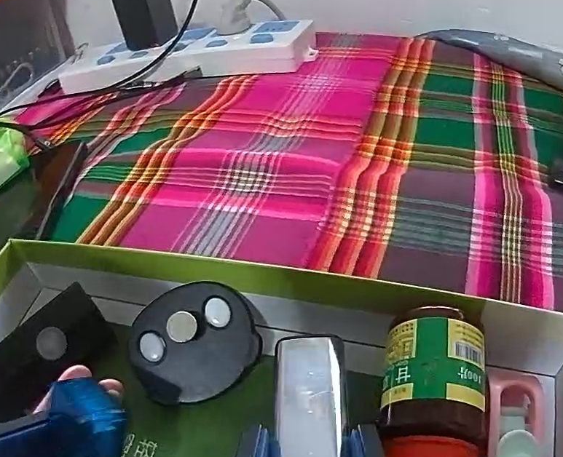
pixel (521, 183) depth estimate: 8.3 inches
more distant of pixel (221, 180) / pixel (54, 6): pixel (54, 6)
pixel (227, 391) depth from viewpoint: 5.7 inches
